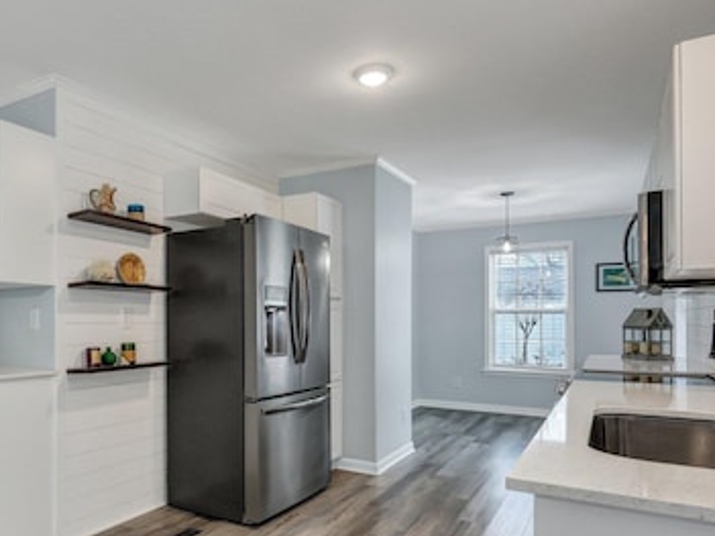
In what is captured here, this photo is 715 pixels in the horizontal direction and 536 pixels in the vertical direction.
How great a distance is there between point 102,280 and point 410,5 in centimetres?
204

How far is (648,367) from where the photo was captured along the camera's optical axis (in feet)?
11.3

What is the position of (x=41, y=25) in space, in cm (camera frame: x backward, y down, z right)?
(-238, -108, -143)

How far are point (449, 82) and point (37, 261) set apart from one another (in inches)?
96.4

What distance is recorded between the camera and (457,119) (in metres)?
3.80

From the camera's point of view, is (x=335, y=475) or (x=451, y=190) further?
(x=451, y=190)

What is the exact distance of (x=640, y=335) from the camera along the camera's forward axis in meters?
4.35

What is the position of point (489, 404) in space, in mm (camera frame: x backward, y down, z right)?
(-7364, 1822, 1675)

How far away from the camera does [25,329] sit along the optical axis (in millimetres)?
2850

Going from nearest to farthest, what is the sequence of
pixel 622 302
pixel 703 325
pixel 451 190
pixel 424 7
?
pixel 424 7 → pixel 703 325 → pixel 451 190 → pixel 622 302

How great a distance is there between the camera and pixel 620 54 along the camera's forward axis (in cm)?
303

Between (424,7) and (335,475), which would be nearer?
(424,7)

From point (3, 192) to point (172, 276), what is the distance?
1155 millimetres

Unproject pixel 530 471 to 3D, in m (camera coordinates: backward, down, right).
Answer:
(-1.15, 0.42, 0.34)

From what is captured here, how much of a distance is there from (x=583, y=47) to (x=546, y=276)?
191 inches

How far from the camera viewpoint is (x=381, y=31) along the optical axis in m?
2.66

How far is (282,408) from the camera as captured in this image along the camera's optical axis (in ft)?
10.9

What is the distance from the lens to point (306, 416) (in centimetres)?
359

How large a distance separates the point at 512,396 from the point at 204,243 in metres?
5.21

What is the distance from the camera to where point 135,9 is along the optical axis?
7.62 ft

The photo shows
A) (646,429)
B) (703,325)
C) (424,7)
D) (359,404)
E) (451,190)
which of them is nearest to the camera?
(646,429)

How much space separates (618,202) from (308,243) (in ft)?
14.1

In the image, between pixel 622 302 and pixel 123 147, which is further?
pixel 622 302
